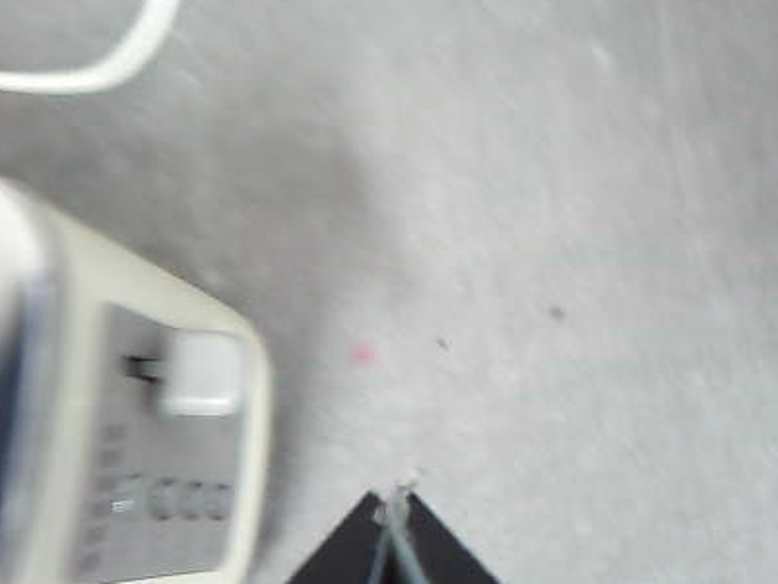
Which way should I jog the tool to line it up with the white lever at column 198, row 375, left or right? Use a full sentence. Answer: To bring the tool in line with the white lever at column 198, row 375, nudge it left.
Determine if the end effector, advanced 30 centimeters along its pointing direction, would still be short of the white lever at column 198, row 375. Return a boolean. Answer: false
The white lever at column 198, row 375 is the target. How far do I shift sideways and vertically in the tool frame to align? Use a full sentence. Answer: Aligning the claw with the white lever at column 198, row 375 in the tool frame takes 6.3 centimeters left and 3.4 centimeters down.
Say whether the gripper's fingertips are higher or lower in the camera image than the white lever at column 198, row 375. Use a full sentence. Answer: In the camera image, the gripper's fingertips appear lower than the white lever at column 198, row 375.
